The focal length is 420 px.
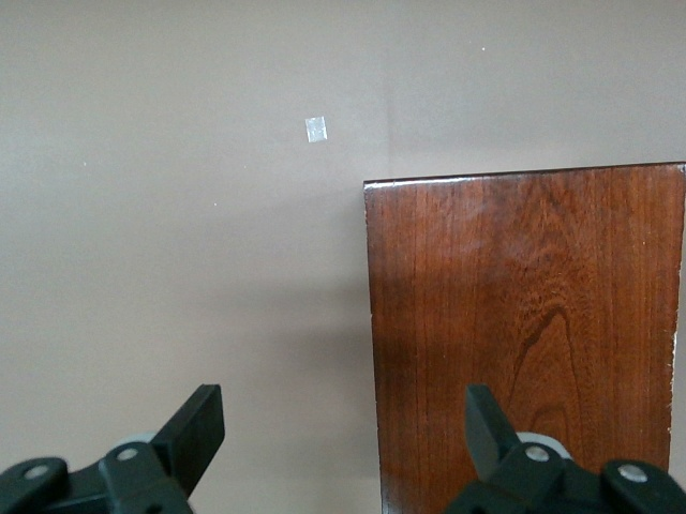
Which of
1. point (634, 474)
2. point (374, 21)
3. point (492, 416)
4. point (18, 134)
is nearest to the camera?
point (634, 474)

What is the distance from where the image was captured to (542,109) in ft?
1.69

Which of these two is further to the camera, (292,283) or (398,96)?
(292,283)

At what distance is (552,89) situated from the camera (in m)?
0.51

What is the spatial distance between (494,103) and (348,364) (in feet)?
1.29

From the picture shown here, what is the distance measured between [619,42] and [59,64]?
2.304 feet

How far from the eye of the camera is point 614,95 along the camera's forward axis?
51.0 centimetres

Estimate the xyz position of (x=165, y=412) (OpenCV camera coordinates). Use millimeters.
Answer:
(-265, 222, 606)

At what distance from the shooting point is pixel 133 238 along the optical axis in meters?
0.57

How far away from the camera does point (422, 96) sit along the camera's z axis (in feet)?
1.71

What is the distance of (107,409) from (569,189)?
66.1 centimetres

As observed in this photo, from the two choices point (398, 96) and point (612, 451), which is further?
point (398, 96)

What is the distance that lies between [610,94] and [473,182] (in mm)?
321

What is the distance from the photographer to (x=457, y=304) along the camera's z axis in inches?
13.70

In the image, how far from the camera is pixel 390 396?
364 millimetres

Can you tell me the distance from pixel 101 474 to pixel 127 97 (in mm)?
554

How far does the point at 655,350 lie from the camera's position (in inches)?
13.67

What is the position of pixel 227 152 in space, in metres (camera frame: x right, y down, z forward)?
(-0.155, -0.143, 0.541)

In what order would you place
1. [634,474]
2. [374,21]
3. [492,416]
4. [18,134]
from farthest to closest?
[18,134], [374,21], [492,416], [634,474]

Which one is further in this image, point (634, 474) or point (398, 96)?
point (398, 96)

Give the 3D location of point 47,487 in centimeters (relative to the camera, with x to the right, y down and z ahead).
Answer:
(-7.0, 5.3, 9.7)

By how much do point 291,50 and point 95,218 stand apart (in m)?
0.34

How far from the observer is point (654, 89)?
1.661 feet
